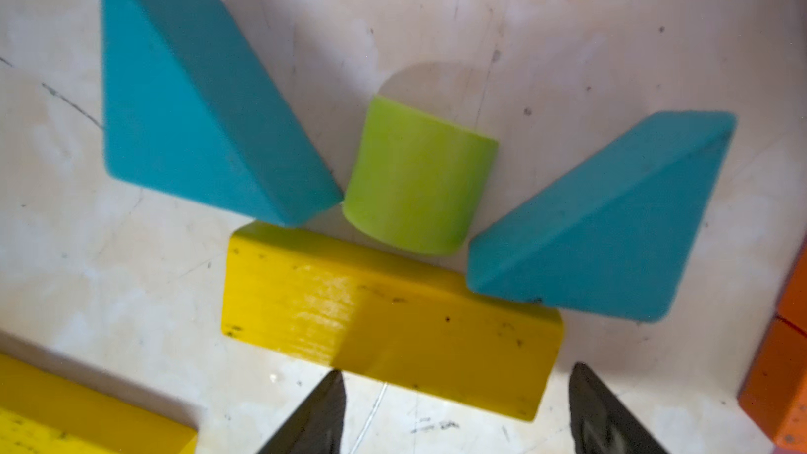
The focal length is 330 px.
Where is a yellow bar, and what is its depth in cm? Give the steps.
Pixel: (387, 317)
Edge pixels: (226, 273), (554, 364)
Apparent size = √((554 - 226)² + (364 - 273)²) = 340 px
True size ≈ 8.8 cm
Depth = focal length × true size / apparent size = 330 × 8.8 / 340 = 8.5 cm
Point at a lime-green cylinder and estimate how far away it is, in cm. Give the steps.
Pixel: (418, 178)
Edge pixels: (356, 159), (477, 204)
Apparent size = √((477 - 356)² + (204 - 159)²) = 129 px
True size ≈ 3.2 cm
Depth = focal length × true size / apparent size = 330 × 3.2 / 129 = 8.2 cm
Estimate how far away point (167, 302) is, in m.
0.11
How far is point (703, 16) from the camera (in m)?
0.08
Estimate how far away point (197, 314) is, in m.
0.11
